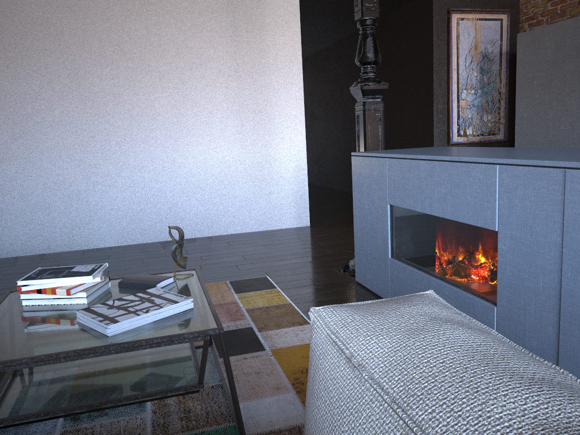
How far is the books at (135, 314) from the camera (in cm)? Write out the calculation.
Edges: (87, 326), (188, 296)
Actual size ≈ 34.9 cm
Size in pixels = sqrt((188 - 87)^2 + (326 - 296)^2) = 105 px
Focal length ≈ 500 px
Depth = focal length * actual size / size in pixels = 500 * 34.9 / 105 = 166.2 cm
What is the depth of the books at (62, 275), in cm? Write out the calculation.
Edges: (18, 280), (101, 273)
Actual size ≈ 31.3 cm
Size in pixels = sqrt((101 - 18)^2 + (280 - 273)^2) = 83 px
Depth = focal length * actual size / size in pixels = 500 * 31.3 / 83 = 188.6 cm
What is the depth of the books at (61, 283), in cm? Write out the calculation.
Edges: (17, 290), (101, 277)
Actual size ≈ 32.1 cm
Size in pixels = sqrt((101 - 17)^2 + (290 - 277)^2) = 85 px
Depth = focal length * actual size / size in pixels = 500 * 32.1 / 85 = 188.8 cm
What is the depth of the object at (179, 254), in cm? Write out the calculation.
Edges: (177, 226), (183, 279)
Actual size ≈ 22.0 cm
Size in pixels = sqrt((183 - 177)^2 + (279 - 226)^2) = 53 px
Depth = focal length * actual size / size in pixels = 500 * 22.0 / 53 = 207.5 cm
